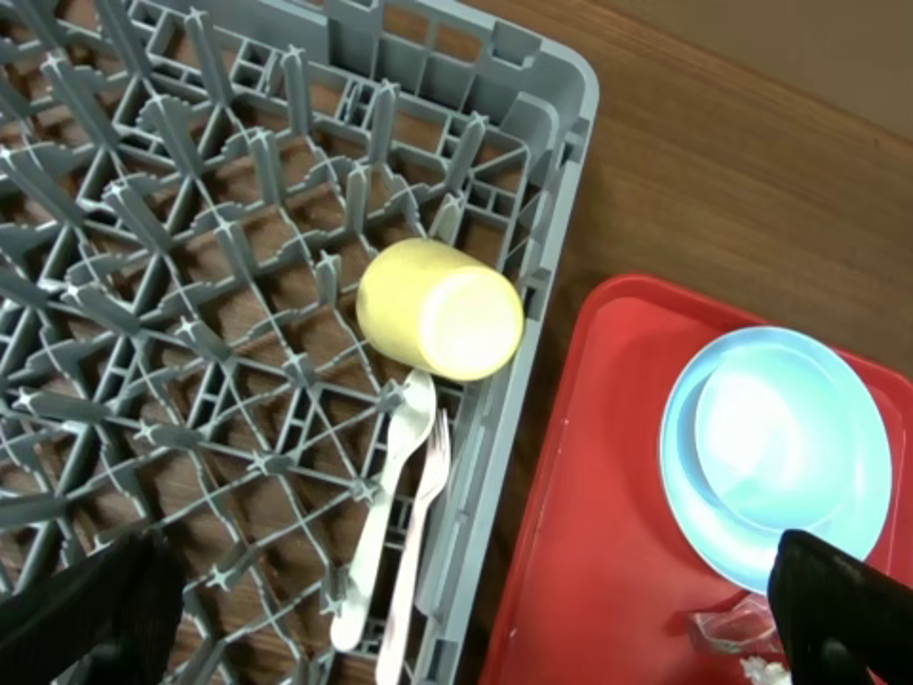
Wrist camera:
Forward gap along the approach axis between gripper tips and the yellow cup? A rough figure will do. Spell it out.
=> twenty centimetres
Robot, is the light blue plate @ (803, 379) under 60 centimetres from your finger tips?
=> yes
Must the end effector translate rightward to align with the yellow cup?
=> no
